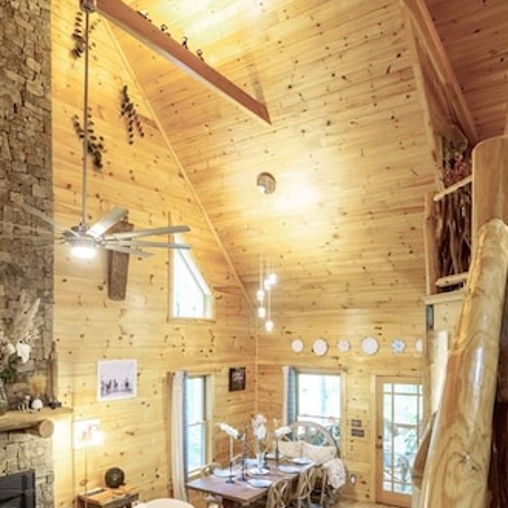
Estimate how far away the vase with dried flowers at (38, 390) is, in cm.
510.2
